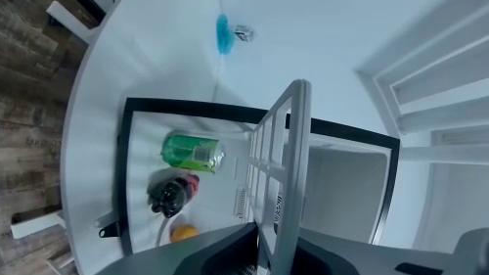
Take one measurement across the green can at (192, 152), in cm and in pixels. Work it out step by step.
True size ≈ 6.1 cm
Endpoints: (188, 170), (196, 136)
Size in the image = √((196 − 188)² + (170 − 136)²) = 35 px
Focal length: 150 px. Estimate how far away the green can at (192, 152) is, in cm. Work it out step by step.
Distance = focal length × true size ÷ size in the image = 150 × 6.1 ÷ 35 = 26.1 cm
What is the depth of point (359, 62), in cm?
69.2
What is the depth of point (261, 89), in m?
0.687
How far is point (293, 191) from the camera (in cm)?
6.8
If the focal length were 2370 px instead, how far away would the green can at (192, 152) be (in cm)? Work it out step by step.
Distance = focal length × true size ÷ size in the image = 2370 × 6.1 ÷ 35 = 413.1 cm
